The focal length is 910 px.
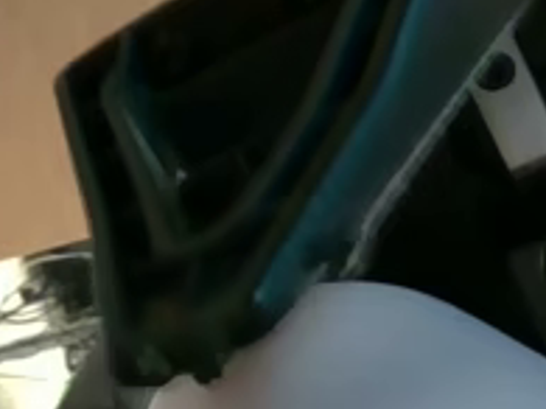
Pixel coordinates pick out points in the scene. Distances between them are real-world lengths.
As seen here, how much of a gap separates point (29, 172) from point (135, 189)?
0.851m

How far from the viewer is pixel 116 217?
104 millimetres

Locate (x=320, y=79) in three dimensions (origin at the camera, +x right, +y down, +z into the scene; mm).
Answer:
(4, -13, 100)

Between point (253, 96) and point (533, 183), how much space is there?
0.055 meters

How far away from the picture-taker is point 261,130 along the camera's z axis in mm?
127

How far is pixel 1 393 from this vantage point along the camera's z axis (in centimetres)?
289.4

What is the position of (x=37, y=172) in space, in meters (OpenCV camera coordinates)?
(-0.244, -0.034, 0.925)

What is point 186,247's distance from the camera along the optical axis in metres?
0.090

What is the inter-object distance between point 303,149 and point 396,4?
0.021m

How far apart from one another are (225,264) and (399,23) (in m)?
0.034

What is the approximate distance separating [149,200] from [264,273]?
2.4cm

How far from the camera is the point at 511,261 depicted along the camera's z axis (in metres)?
0.154

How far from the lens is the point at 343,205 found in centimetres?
8.9

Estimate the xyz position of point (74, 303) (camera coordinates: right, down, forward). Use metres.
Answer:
(-0.800, 0.396, 3.577)

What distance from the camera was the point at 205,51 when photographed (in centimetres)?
13.3

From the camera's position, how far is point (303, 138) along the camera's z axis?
0.314 ft

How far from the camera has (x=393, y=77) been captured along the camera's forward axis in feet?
0.321
